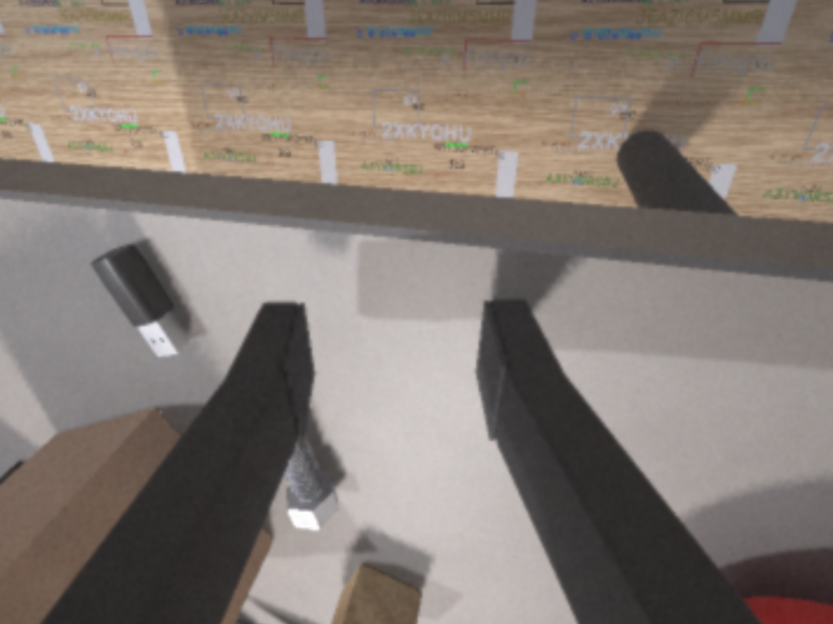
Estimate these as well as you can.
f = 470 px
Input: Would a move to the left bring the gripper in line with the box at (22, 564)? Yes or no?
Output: Yes
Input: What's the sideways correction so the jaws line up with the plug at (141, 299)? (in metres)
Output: Left: 0.071 metres
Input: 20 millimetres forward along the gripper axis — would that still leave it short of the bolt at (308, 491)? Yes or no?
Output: No
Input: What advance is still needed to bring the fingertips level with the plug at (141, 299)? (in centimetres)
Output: Approximately 2.5 centimetres
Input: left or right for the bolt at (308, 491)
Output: Left
